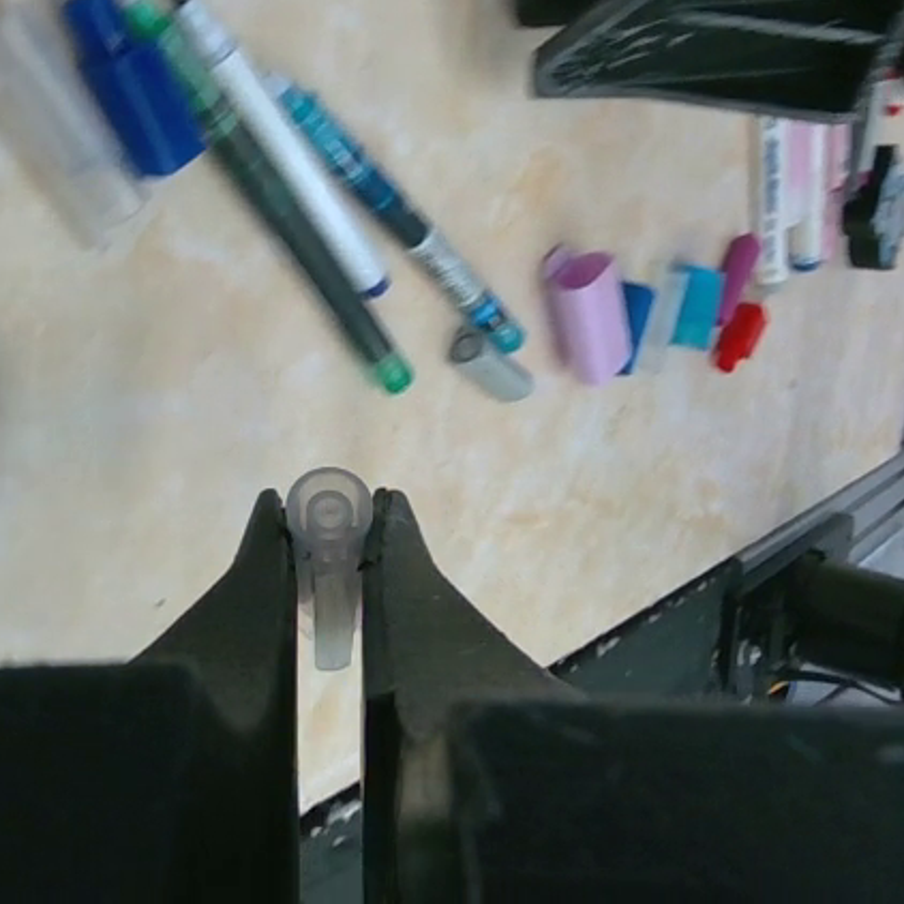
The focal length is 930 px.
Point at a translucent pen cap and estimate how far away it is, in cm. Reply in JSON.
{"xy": [7, 52], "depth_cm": 15.2}
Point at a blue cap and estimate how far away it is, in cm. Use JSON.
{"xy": [127, 69], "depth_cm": 16.1}
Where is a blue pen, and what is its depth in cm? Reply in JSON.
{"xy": [341, 153], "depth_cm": 20.9}
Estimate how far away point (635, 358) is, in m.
0.32
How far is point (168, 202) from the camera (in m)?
0.19
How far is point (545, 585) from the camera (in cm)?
33.5
